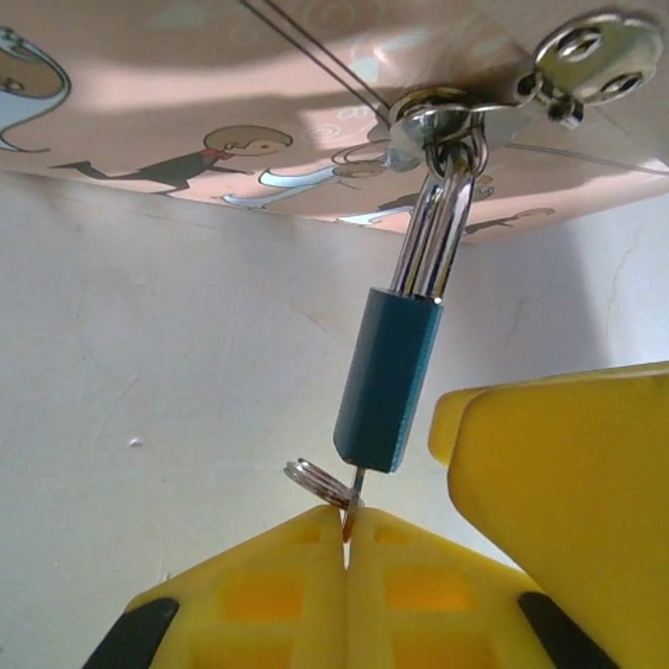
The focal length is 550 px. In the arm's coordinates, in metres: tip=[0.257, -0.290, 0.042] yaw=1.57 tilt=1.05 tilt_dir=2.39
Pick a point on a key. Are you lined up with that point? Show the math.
Key: pixel (351, 517)
Going straight down, the gripper lands at: (246, 527)
Error right in the image ≈ -0.007 m (measured parallel to the ground, though from here the point appears right of the landing spot)
Error up in the image ≈ 0.004 m
Image right, in the arm's axes = (cos(yaw), sin(yaw)) = (cos(1.57), sin(1.57)) = (0.001, 1.000)
Image up, in the arm's axes = (-sin(yaw), cos(yaw)) = (-1.000, 0.001)
Move = error right × image right + error up × image up = -0.007 × (0.001, 1.000) + 0.004 × (-1.000, 0.001) = (-0.004, -0.007) m
Target = tip + move = (0.257, -0.290) + (-0.004, -0.007) = (0.253, -0.297) m
Distance to move = √((-0.004)² + (-0.007)²) = 0.008 m
Lined up (within 0.02 m)? 0.008 < 0.02, so yes
